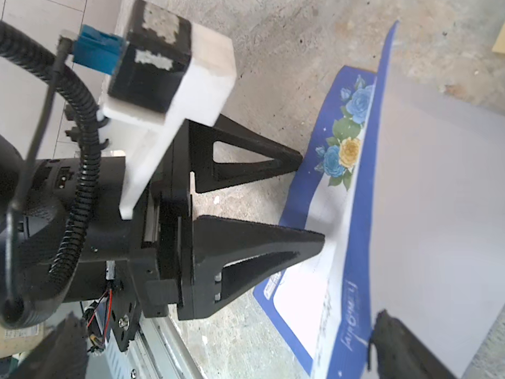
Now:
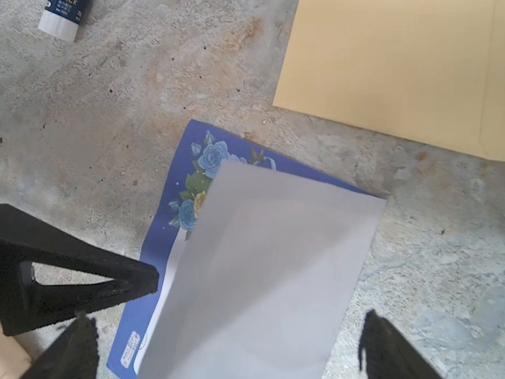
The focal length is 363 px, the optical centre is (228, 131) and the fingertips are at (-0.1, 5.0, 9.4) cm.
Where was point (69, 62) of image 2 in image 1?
[268, 15]
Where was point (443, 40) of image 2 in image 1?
out of view
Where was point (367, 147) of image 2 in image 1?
out of view
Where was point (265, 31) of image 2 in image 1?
out of view
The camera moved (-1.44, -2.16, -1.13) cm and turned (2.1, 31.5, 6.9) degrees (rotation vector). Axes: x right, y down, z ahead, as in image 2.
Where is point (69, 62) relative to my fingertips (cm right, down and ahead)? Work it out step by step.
In image 1: (268, 15)
Lens distortion: small, but non-square pixels can throw off triangulation
Estimated depth: about 28.6 cm
Right of the camera: about -12.5 cm
Down from the camera: about -5.1 cm
Offset = (right, down, depth) - fingertips = (-12.5, -5.1, 28.6) - (-0.1, 5.0, 9.4) = (-12.4, -10.1, 19.2) cm
Between the fingers? no
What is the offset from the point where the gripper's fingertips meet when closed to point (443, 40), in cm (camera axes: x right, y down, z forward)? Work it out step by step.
In image 1: out of view, so can't triangulate
Estimated depth: about 18.5 cm
Right of the camera: about 11.0 cm
Down from the camera: about -4.3 cm
Offset = (right, down, depth) - fingertips = (11.0, -4.3, 18.5) - (-0.1, 5.0, 9.4) = (11.1, -9.3, 9.1) cm
Between the fingers? no
